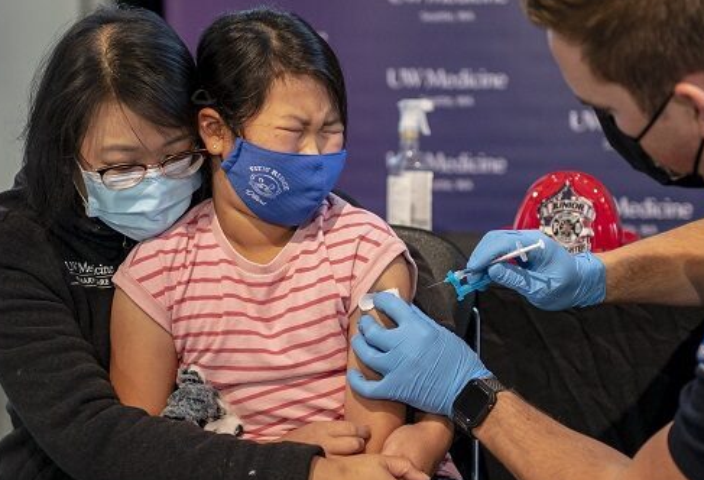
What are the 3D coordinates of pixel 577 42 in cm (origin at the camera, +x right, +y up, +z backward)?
(25, 22, -147)

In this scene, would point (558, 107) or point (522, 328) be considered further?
point (558, 107)

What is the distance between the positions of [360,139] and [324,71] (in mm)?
2908

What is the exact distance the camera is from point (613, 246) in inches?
94.8

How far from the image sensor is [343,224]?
192 centimetres

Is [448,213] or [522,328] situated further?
[448,213]

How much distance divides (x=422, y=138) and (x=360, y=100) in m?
0.27

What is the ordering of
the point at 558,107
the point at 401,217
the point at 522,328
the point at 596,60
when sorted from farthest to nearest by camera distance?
1. the point at 558,107
2. the point at 401,217
3. the point at 522,328
4. the point at 596,60

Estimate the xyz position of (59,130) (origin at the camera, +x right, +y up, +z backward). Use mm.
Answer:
(-415, 155, -1850)

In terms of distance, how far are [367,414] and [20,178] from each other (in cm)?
62

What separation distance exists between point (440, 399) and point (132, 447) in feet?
1.36

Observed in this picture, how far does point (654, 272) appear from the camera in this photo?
80.7 inches

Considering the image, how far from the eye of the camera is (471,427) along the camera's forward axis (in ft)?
5.67

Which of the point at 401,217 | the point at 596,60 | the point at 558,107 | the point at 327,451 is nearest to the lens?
the point at 596,60

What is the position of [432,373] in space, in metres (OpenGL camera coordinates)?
(0.11, -0.18, -1.73)

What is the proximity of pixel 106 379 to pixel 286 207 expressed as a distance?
349 millimetres

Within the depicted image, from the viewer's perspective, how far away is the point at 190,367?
1.87 meters

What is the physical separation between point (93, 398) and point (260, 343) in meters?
0.25

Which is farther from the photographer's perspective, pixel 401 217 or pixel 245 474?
pixel 401 217

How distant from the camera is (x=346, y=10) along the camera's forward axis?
4760 mm

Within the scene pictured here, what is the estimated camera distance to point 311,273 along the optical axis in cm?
187

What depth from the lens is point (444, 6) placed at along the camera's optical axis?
4.68 metres

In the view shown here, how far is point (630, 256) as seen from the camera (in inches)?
81.6
